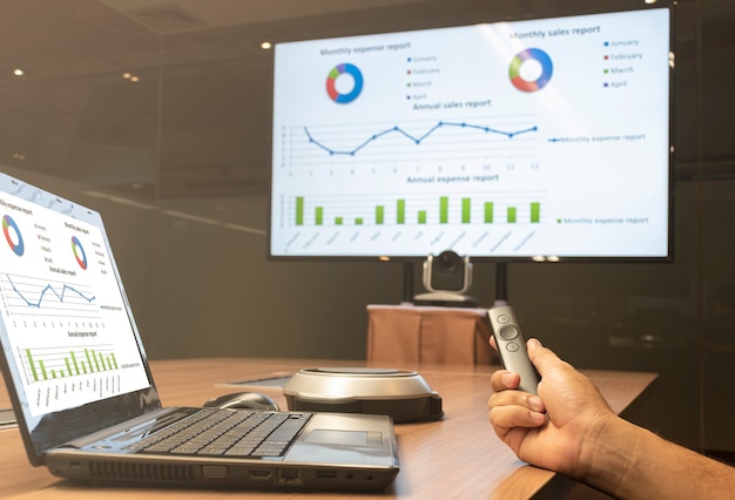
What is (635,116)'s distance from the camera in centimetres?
187

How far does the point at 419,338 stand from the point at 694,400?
840 mm

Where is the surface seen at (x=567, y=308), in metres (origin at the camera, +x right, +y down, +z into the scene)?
(0.61, 0.18, 2.24)

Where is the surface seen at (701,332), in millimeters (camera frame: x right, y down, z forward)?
(951, 236, 2104)

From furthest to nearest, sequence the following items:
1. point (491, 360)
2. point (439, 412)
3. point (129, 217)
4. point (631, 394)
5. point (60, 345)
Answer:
point (129, 217) > point (491, 360) > point (631, 394) > point (439, 412) > point (60, 345)

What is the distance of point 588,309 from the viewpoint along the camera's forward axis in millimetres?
2219

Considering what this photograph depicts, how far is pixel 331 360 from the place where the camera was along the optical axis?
7.11 feet

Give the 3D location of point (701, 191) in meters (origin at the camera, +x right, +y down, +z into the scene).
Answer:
(0.95, -0.17, 2.10)

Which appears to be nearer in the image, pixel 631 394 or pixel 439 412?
pixel 439 412

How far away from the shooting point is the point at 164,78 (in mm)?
2574

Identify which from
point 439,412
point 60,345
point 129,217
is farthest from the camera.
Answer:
point 129,217

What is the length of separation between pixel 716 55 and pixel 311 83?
46.0 inches

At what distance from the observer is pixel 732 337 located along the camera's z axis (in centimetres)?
207

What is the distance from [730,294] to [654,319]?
216mm

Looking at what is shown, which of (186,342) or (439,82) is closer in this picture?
(439,82)

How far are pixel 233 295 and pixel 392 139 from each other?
2.89ft

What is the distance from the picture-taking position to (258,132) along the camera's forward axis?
8.37 ft

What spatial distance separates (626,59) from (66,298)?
1.67m

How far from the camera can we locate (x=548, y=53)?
196 cm

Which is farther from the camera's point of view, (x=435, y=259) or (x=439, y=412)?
(x=435, y=259)

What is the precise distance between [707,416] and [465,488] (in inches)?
71.4

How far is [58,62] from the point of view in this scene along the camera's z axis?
208cm

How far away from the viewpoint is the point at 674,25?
1.86 metres
